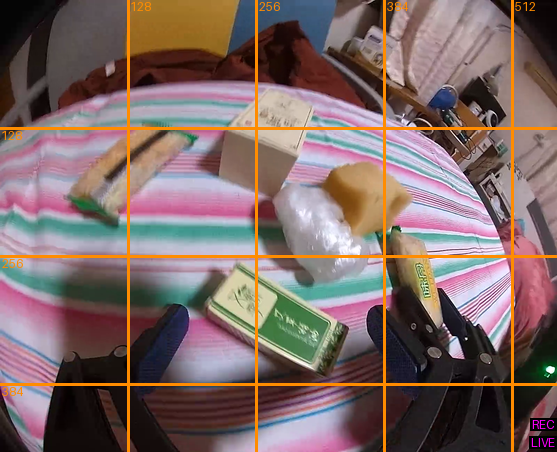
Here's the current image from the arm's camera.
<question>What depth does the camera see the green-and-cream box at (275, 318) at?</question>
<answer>97 mm</answer>
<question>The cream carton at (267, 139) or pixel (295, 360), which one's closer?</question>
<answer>pixel (295, 360)</answer>
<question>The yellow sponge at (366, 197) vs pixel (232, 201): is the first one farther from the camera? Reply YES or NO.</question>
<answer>NO</answer>
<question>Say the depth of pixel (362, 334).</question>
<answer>136 mm</answer>
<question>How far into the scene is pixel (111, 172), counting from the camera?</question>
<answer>108 mm</answer>
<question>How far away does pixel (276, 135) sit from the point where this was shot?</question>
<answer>133 mm</answer>
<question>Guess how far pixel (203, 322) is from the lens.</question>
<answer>112 mm</answer>
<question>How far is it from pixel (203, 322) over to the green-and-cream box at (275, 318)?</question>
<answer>45 mm</answer>
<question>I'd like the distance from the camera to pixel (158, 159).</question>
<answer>133 mm</answer>
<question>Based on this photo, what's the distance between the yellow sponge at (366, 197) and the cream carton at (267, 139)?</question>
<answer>75 mm</answer>
